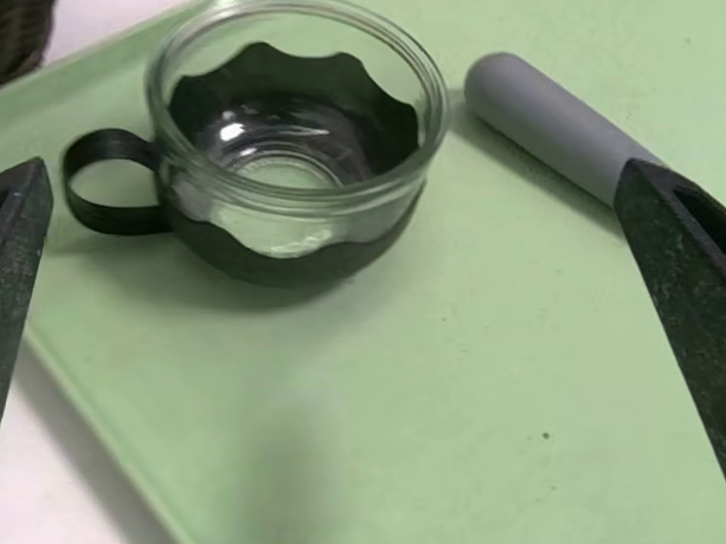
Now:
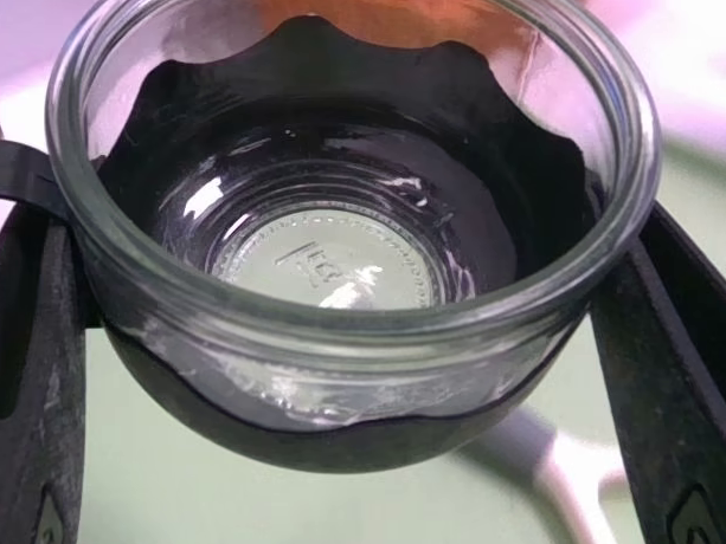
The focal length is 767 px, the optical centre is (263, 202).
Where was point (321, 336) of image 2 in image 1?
moved
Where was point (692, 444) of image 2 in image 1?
on the gripper
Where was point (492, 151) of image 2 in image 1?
moved
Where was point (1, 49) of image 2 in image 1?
out of view
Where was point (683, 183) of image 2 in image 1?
out of view
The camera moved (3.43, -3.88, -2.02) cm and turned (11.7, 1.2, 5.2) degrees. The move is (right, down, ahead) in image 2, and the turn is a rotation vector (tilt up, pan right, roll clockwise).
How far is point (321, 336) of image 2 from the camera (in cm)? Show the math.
Same point in image 1: it moved, so can't triangulate
Depth by eye ≈ 8.4 cm
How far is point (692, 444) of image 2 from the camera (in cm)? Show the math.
Same point in image 1: it moves with the camera, so can't triangulate
Depth by eye ≈ 8.0 cm
